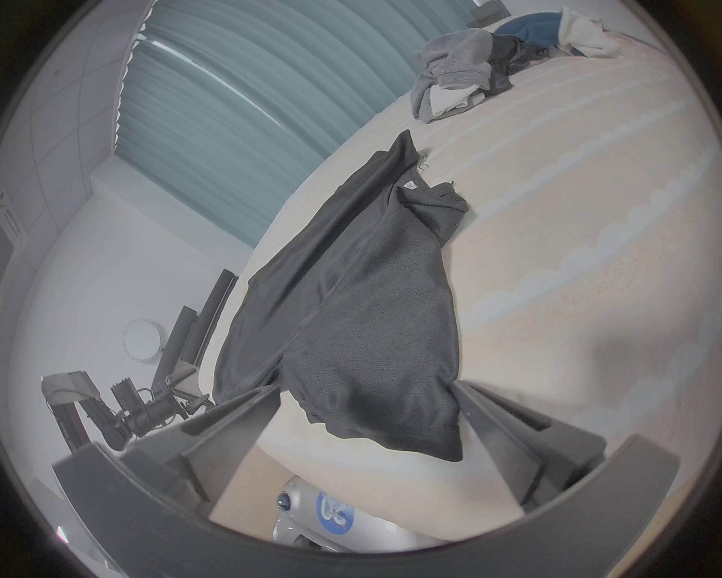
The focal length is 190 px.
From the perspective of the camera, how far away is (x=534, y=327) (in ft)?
0.257

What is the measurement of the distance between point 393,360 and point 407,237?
90 millimetres

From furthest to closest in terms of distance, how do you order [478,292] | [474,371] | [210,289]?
[210,289]
[478,292]
[474,371]

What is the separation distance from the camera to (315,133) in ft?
4.205

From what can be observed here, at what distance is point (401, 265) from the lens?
14.1 centimetres

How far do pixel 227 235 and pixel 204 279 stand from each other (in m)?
0.677

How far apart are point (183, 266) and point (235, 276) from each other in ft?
2.187

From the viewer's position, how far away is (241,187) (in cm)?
172.2

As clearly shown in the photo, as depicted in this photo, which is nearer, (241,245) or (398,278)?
(398,278)

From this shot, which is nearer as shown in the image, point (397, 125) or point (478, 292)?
point (478, 292)

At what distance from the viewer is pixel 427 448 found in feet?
0.261

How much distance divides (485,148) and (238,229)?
2766 millimetres

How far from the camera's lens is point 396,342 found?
0.384 feet

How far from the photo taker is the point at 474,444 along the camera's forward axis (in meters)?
0.070

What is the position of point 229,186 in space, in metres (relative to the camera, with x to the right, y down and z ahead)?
(-1.404, -1.098, 1.706)

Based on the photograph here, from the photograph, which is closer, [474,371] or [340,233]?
[474,371]

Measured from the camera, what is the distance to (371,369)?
0.116 m

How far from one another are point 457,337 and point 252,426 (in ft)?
0.374

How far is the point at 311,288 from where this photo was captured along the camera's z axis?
26.8 cm

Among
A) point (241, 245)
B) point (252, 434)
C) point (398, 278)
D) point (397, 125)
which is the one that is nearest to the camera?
point (252, 434)

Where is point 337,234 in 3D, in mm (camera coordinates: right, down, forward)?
(-35, -83, 290)

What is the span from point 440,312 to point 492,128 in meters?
0.245

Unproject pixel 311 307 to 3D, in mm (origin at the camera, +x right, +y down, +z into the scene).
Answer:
(-61, 23, 241)
